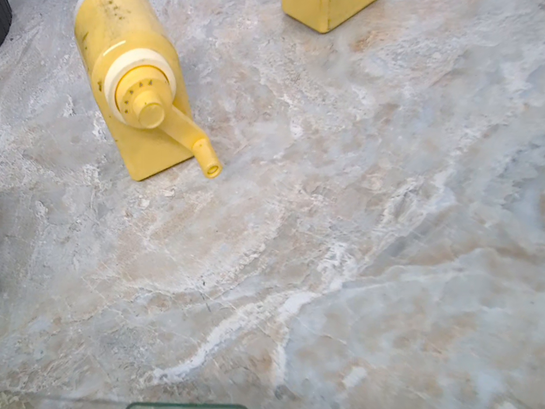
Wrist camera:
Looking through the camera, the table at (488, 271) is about 20.4 cm away.
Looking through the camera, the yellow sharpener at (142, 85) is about 18.3 cm away.
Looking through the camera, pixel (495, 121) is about 25.6 cm away.
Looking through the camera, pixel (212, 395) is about 17.0 cm away.
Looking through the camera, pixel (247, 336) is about 18.7 cm away.
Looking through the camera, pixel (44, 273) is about 21.0 cm away.
